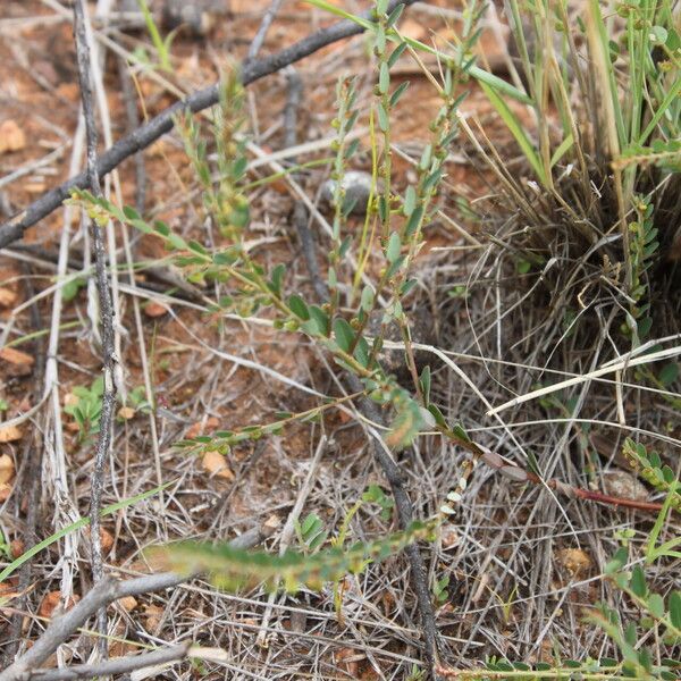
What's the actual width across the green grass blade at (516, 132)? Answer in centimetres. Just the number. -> 0.6
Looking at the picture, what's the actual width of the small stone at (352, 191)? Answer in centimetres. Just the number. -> 2.2
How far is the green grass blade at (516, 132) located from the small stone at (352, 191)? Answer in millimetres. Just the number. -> 124
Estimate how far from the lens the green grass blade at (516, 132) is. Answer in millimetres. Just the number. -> 573
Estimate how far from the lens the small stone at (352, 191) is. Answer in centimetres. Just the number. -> 67.1
